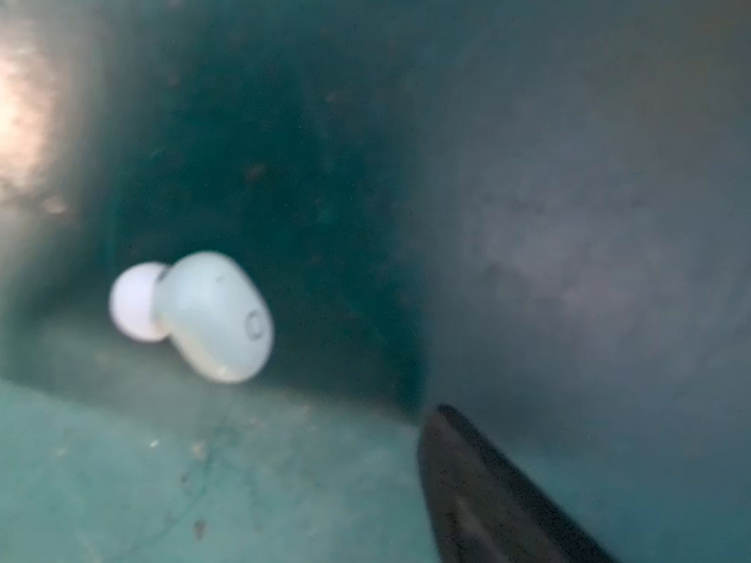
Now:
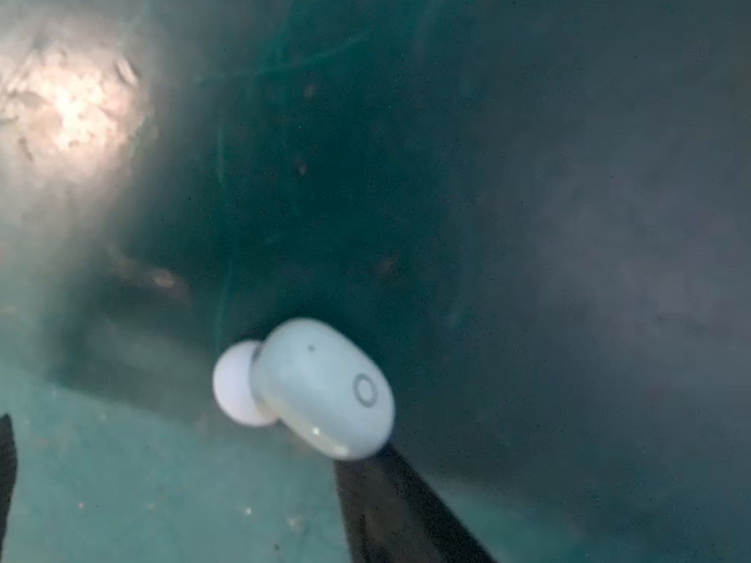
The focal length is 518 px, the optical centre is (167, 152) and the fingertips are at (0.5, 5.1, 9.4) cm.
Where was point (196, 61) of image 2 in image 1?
out of view
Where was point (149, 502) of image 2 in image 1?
[58, 449]
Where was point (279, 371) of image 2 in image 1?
[183, 302]
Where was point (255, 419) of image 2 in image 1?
[150, 335]
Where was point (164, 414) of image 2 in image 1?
[65, 352]
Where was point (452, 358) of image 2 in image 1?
[321, 258]
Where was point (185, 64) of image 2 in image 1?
out of view
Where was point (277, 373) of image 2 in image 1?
[180, 303]
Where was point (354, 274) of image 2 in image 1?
[227, 183]
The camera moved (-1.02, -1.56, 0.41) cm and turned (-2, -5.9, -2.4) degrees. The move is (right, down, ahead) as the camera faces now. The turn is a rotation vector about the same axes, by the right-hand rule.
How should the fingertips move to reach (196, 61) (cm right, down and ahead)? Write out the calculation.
Same point in image 1: out of view, so can't triangulate
Depth: about 7.5 cm
Right of the camera = (x - centre x) * depth / focal length = (196 - 167) * 7.5 / 518 = 0.4 cm
Down from the camera = (y - centre y) * depth / focal length = (61 - 152) * 7.5 / 518 = -1.3 cm
From the fingertips = (right, down, depth) - fingertips = (0.4, -1.3, 7.5) - (0.5, 5.1, 9.4) = (-0.1, -6.4, -1.9) cm
Between the fingers? no
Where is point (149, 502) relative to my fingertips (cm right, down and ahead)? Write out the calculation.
Same point in image 1: (58, 449)
Lens distortion: small
Corrected for the turn = (58, 449) rotated by (2, 5.9, 2.4) degrees = (103, 417)
Disparity in y = 417 - 502 = -85 px
Pixels from centre = 417 - 152 = 265 px
Depth = (focal length * move down - pixels from centre * move ahead) / disparity = (518 * (-1.56) - 265 * 0.41) / (-85) = (-808.08 - 108.65) / (-85) = -916.73 / (-85) = 10.8 cm
Right of the camera: about -0.4 cm
Down from the camera: about 6.8 cm
From the fingertips = (right, down, depth) - fingertips = (-0.4, 6.8, 10.8) - (0.5, 5.1, 9.4) = (-0.9, 1.7, 1.4) cm
Between the fingers? no
